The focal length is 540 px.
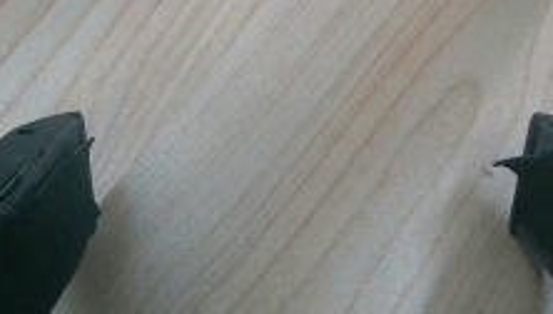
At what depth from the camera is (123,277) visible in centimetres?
9.7

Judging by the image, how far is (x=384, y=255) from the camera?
101 mm

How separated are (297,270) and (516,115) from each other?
5.7 cm

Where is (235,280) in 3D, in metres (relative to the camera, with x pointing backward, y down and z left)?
(-0.098, 0.022, 0.007)

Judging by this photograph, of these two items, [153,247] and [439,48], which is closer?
[153,247]

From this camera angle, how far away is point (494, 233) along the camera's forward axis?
0.10m

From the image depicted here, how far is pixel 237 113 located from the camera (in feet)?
0.37

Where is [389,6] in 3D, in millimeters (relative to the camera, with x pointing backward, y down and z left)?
(-124, -34, -26)

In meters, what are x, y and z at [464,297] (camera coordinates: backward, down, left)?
(-0.098, 0.025, -0.034)

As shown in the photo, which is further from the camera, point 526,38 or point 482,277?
point 526,38

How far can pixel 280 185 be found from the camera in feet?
0.34

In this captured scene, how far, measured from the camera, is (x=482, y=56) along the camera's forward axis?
0.392ft

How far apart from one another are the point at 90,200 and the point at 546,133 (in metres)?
0.08

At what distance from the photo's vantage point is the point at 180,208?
10.3 cm

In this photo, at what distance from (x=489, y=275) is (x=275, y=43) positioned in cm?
6.4

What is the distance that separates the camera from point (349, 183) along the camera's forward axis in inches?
4.18

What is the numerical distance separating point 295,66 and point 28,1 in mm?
63

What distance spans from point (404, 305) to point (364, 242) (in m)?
0.01

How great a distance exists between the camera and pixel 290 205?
0.10 metres

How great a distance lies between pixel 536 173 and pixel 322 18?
0.187 feet
